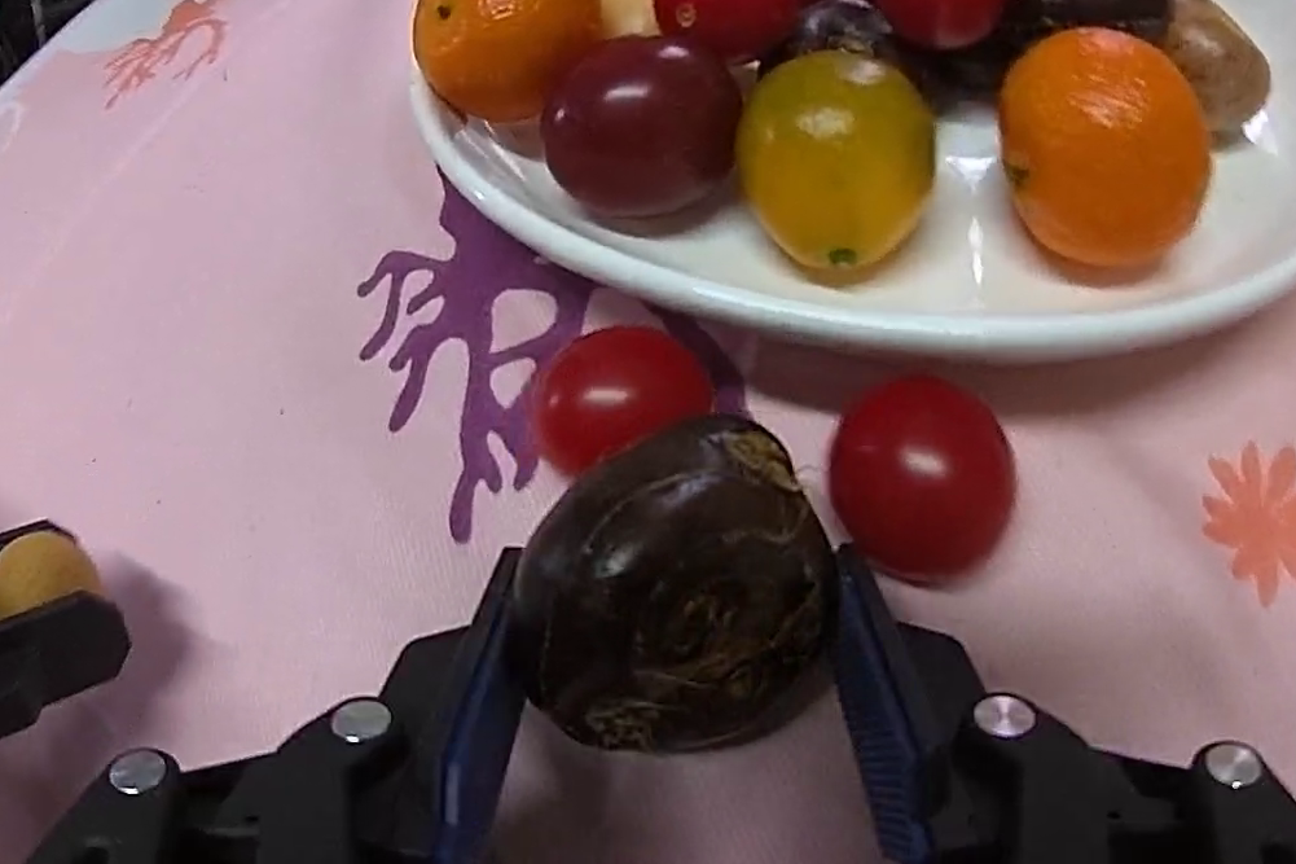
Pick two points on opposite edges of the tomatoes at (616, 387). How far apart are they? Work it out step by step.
Real size ≈ 2.9 cm
Edges: (534, 427), (691, 351)
Size in pixels = √((691 - 534)² + (427 - 351)²) = 174 px
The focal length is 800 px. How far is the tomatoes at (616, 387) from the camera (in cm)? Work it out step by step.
Distance from the camera = focal length × real size / size in pixels = 800 × 2.9 / 174 = 13.3 cm
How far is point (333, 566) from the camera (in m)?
0.141
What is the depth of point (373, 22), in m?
0.262
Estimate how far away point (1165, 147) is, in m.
0.119
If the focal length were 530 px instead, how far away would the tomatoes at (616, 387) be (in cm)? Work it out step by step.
Distance from the camera = focal length × real size / size in pixels = 530 × 2.9 / 174 = 8.8 cm
